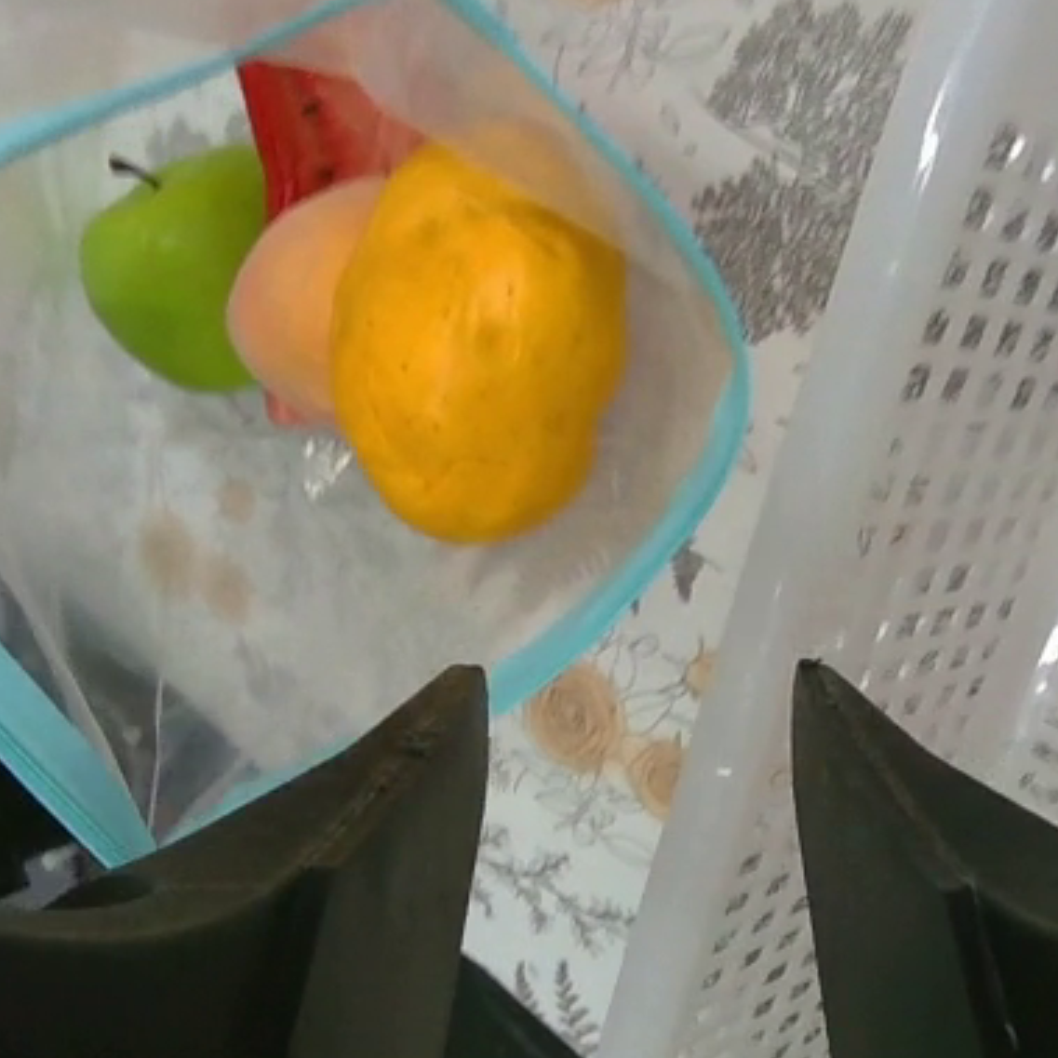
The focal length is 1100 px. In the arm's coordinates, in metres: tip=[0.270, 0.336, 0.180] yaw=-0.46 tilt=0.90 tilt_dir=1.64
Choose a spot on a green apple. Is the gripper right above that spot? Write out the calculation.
Green apple: pixel (174, 269)
Going straight down, the gripper lands at: (827, 613)
Error right in the picture ~ -0.228 m
Error up in the picture ~ 0.079 m
Picture right, in the arm's axes = (cos(yaw), sin(yaw)) = (cos(-0.46), sin(-0.46)) = (0.896, -0.444)
Picture up, in the arm's axes = (-sin(yaw), cos(yaw)) = (0.444, 0.896)
Move = error right * picture right + error up * picture up = -0.228 * (0.896, -0.444) + 0.079 * (0.444, 0.896) = (-0.169, 0.172) m
Target = tip + move = (0.270, 0.336) + (-0.169, 0.172) = (0.101, 0.508) m
Distance to move = sqrt((-0.169)**2 + 0.172**2) = 0.241 m
Lined up (within 0.02 m)? 0.241 >= 0.02, so no
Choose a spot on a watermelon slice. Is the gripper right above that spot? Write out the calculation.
Watermelon slice: pixel (325, 115)
Going straight down, the gripper lands at: (827, 613)
Error right in the picture ~ -0.178 m
Error up in the picture ~ 0.121 m
Picture right, in the arm's axes = (cos(yaw), sin(yaw)) = (cos(-0.46), sin(-0.46)) = (0.896, -0.444)
Picture up, in the arm's axes = (-sin(yaw), cos(yaw)) = (0.444, 0.896)
Move = error right * picture right + error up * picture up = -0.178 * (0.896, -0.444) + 0.121 * (0.444, 0.896) = (-0.106, 0.187) m
Target = tip + move = (0.270, 0.336) + (-0.106, 0.187) = (0.164, 0.523) m
Distance to move = sqrt((-0.106)**2 + 0.187**2) = 0.215 m
Lined up (within 0.02 m)? 0.215 >= 0.02, so no
